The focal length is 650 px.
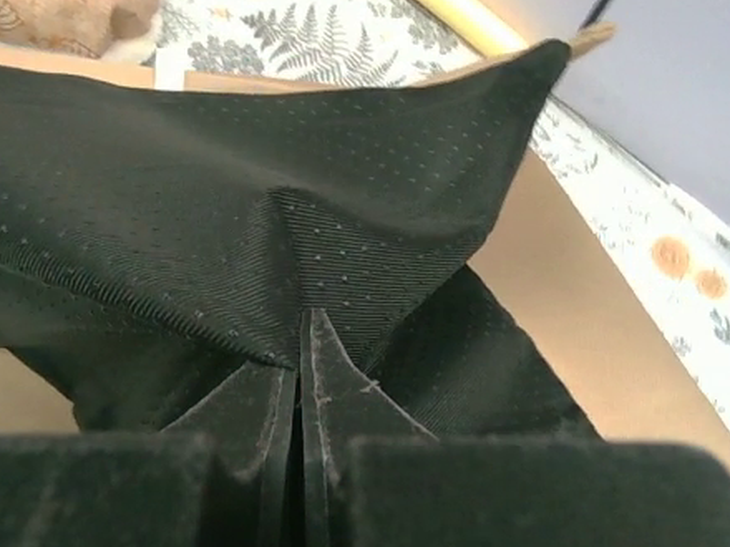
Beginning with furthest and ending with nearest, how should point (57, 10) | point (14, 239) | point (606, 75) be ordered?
point (606, 75), point (57, 10), point (14, 239)

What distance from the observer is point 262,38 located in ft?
1.86

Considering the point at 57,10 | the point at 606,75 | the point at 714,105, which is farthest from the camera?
the point at 606,75

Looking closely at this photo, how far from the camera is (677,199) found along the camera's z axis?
0.60 meters

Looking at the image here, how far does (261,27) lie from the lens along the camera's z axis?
570 millimetres

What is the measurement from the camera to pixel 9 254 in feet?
0.48

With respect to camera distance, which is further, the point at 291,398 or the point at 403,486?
the point at 291,398

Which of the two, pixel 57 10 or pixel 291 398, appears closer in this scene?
pixel 291 398

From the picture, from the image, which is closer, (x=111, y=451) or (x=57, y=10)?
(x=111, y=451)

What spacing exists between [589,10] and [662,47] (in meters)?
0.06

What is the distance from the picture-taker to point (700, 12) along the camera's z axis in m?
0.47

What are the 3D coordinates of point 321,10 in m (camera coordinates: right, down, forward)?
(-0.041, -0.241, 0.585)

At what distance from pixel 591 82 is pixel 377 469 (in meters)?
0.61

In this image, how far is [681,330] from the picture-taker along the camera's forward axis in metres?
0.57

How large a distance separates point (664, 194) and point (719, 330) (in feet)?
0.41

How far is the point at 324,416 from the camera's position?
0.284 feet

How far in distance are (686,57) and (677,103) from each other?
4.6 centimetres

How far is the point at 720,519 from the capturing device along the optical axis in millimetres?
34

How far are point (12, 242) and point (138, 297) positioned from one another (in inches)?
1.34

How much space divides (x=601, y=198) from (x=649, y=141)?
2.64 inches

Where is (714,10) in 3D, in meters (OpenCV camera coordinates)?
(0.242, -0.184, 0.464)

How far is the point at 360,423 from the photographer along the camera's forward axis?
0.278ft

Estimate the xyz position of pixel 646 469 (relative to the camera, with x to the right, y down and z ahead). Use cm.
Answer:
(1.4, 1.0, 3.5)
